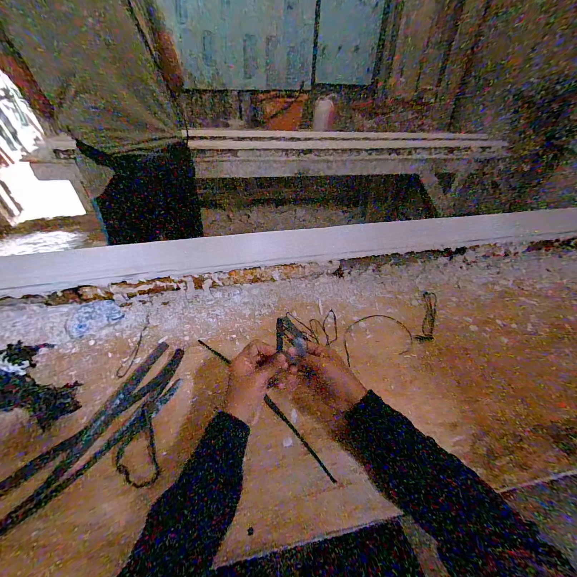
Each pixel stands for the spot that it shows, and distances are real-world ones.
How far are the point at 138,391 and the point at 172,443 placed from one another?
10.5 centimetres

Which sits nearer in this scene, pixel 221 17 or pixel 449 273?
pixel 449 273

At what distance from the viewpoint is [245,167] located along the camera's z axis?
132.3 cm

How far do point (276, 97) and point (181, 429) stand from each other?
1797 mm

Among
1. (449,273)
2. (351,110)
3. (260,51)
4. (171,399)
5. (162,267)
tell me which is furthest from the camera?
(260,51)

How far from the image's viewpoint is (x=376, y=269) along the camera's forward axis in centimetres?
69.6

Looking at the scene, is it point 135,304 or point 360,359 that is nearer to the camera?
point 360,359

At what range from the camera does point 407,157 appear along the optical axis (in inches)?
53.08

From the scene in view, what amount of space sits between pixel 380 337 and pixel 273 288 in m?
0.250

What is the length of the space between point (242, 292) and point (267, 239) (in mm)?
130

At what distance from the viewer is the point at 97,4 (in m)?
0.699

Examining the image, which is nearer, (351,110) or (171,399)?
(171,399)

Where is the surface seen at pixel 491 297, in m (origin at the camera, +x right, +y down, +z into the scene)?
(0.477, 0.021, 0.652)

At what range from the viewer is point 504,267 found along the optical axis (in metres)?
0.709

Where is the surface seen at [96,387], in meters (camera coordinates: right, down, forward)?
(-0.305, 0.157, 0.440)

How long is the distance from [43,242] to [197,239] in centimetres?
210.2

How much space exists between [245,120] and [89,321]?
1.726 metres

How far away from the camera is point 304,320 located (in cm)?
56.3

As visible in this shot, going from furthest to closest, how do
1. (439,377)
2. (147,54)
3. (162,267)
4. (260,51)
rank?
(260,51)
(147,54)
(162,267)
(439,377)

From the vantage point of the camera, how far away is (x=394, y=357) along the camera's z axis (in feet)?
1.692

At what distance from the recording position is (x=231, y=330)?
540mm

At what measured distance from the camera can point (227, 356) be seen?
0.498 metres

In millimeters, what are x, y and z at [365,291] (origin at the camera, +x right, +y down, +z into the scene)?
(178, 8, 636)
